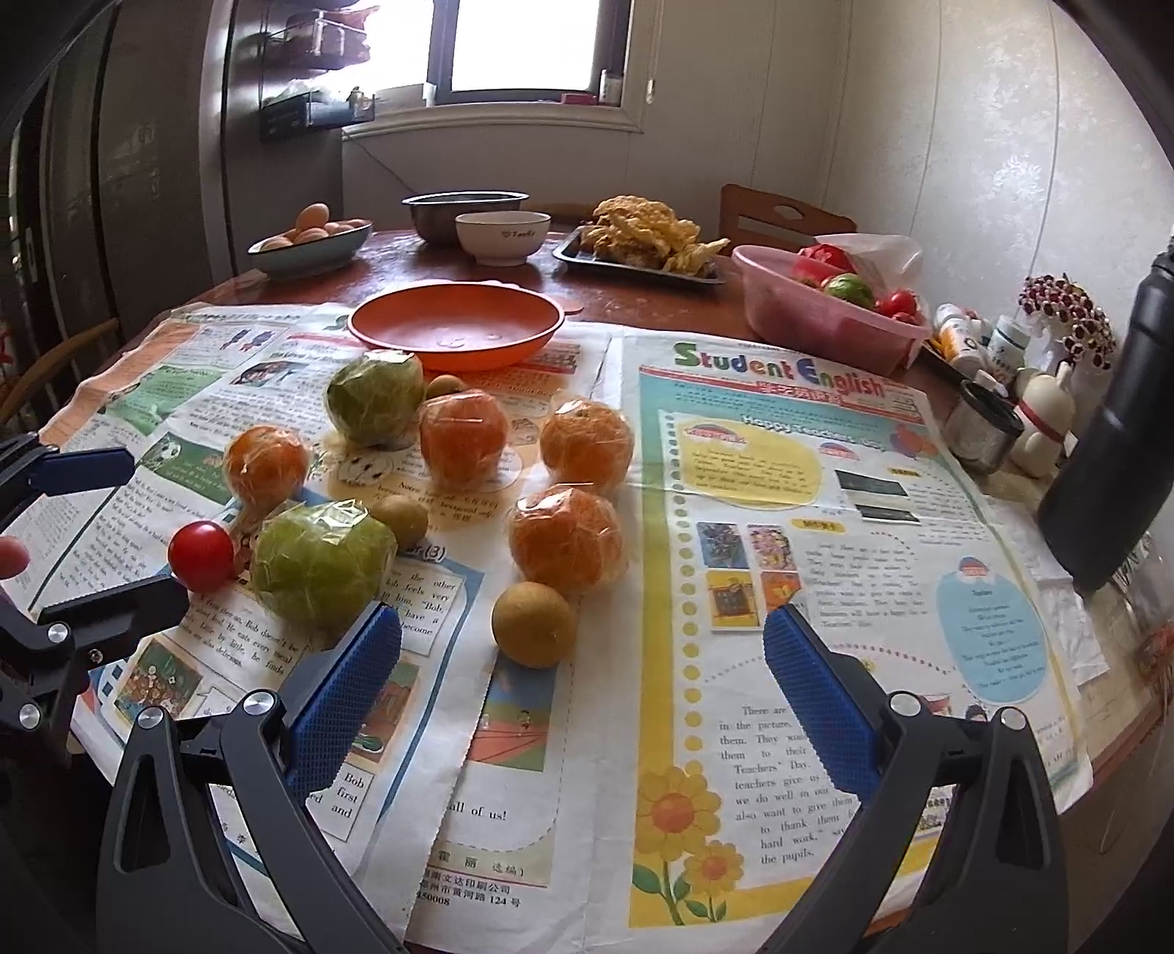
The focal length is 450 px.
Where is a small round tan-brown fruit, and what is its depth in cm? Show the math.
Position in the image: (532, 621)
Endpoints: (491, 625), (576, 625)
Apparent span = 576 - 491 = 85 px
Actual span ≈ 2.6 cm
Depth = focal length · actual span / apparent span = 450 · 2.6 / 85 = 13.8 cm
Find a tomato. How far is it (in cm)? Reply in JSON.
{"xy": [202, 555], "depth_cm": 12.6}
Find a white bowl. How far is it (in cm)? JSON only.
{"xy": [491, 236], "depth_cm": 43.9}
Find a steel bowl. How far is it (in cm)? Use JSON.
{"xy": [434, 213], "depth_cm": 50.9}
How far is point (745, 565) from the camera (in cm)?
17.6
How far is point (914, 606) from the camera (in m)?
0.161
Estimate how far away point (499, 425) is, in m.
0.186
